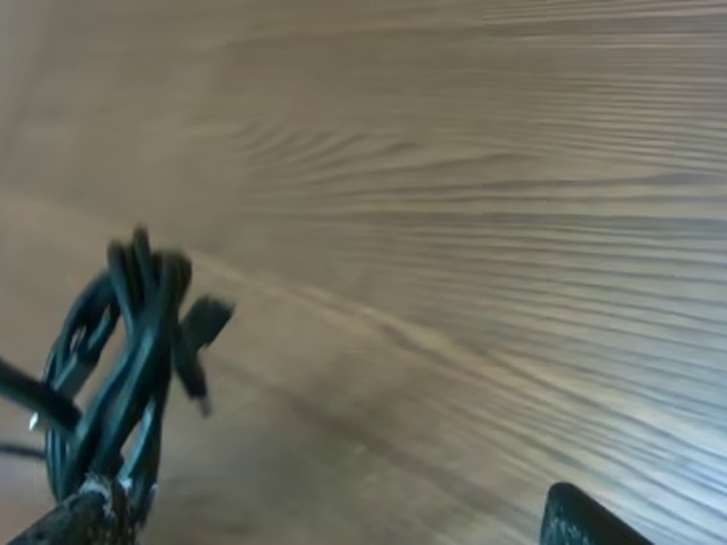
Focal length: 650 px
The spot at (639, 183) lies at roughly 35.4 centimetres from the camera.
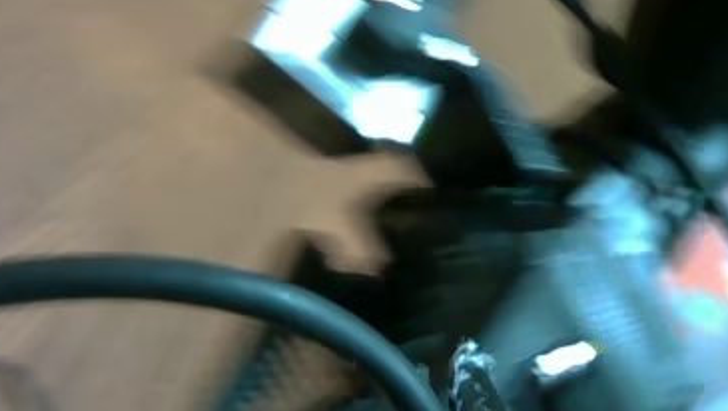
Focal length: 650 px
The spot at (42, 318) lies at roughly 41.5 centimetres from the camera.
